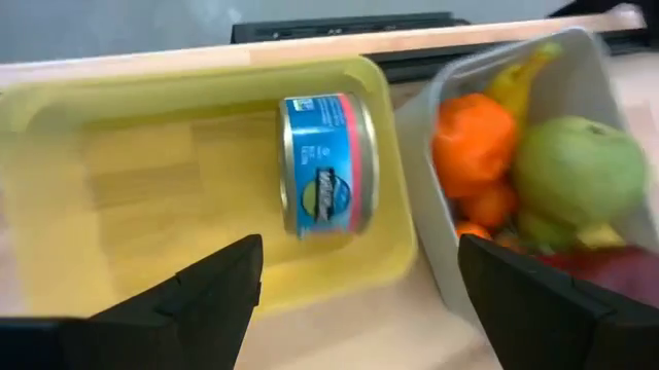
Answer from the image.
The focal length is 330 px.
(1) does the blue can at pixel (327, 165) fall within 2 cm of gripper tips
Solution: no
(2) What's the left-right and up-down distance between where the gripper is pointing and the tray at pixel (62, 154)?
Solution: left by 16.7 cm, then up by 0.8 cm
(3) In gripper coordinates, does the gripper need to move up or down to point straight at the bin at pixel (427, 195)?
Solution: down
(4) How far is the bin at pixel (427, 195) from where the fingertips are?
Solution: about 12.4 cm
